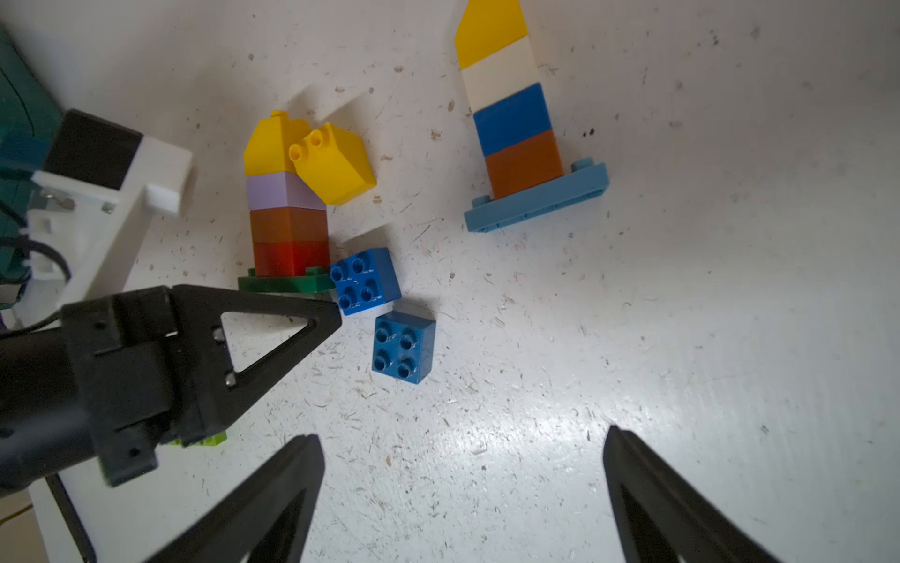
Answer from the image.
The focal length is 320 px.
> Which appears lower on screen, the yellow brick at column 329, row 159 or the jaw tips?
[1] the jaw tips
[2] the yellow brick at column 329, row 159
[1]
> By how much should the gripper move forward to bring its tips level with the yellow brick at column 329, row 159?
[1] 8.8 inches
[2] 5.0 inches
[2]
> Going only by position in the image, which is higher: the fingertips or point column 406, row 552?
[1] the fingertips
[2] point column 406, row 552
[1]
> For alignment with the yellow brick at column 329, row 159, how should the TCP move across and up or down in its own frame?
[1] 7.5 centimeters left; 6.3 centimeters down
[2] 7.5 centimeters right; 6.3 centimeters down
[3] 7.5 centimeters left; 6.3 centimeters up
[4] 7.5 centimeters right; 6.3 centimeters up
[3]
